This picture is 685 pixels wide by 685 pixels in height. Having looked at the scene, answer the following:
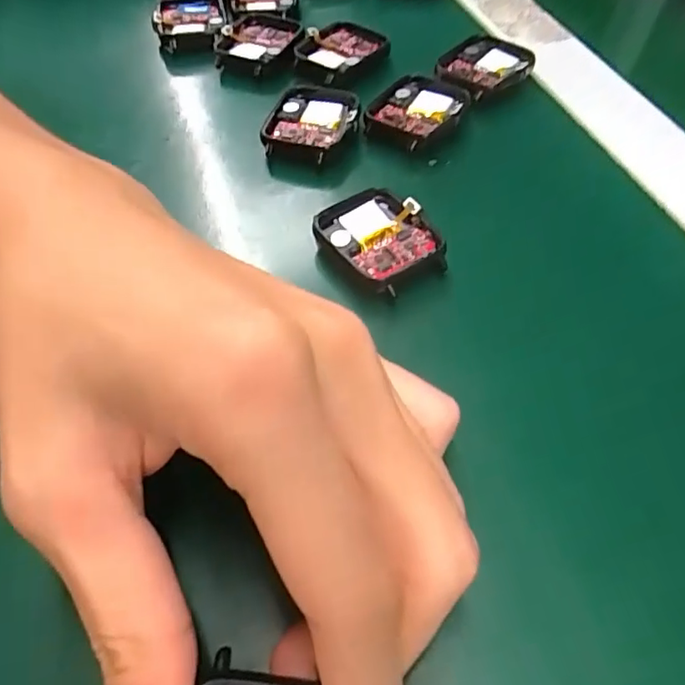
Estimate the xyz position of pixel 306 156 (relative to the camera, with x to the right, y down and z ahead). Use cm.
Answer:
(-1.5, -7.8, 23.8)

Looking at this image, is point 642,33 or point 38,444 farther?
point 642,33

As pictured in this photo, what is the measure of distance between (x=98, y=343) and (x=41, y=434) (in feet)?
0.072

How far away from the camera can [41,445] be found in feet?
0.378

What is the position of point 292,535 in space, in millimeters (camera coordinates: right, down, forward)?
(-9, 33, 99)

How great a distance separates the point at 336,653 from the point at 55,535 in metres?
0.059

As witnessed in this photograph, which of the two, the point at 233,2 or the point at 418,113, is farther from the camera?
the point at 233,2

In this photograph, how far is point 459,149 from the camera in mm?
254

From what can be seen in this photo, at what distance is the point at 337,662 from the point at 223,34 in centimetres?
29.4

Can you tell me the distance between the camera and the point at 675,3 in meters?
0.762

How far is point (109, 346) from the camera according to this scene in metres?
0.114

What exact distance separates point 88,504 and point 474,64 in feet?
0.871

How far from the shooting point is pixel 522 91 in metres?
0.272

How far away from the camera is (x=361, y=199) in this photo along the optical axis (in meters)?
0.218

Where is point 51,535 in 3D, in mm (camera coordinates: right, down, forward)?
(-57, 38, 112)

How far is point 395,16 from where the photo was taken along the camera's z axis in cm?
34.3

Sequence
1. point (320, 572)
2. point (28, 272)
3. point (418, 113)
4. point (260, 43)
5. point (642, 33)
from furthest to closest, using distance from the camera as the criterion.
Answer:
point (642, 33), point (260, 43), point (418, 113), point (28, 272), point (320, 572)

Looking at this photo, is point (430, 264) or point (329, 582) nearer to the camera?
point (329, 582)

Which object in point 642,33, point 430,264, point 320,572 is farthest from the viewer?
point 642,33

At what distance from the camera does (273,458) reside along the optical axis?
0.320ft

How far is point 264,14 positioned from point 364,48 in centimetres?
6.1

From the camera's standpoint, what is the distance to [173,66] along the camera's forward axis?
30.2 centimetres
